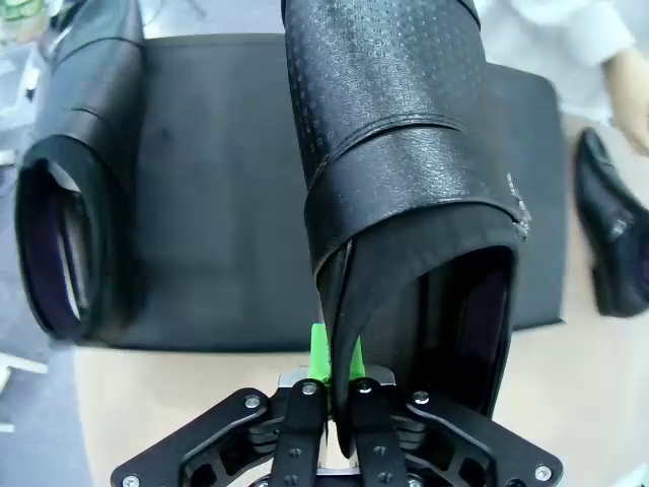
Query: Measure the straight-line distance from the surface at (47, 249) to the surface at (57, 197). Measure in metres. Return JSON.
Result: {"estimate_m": 0.037}
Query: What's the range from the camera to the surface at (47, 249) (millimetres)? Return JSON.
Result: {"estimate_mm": 196}
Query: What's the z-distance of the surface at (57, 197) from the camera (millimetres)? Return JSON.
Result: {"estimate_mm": 206}
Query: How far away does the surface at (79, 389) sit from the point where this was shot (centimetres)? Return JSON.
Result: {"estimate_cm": 29.9}
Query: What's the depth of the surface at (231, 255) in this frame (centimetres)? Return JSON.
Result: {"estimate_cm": 26.9}
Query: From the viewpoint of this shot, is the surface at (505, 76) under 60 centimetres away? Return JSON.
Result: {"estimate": true}
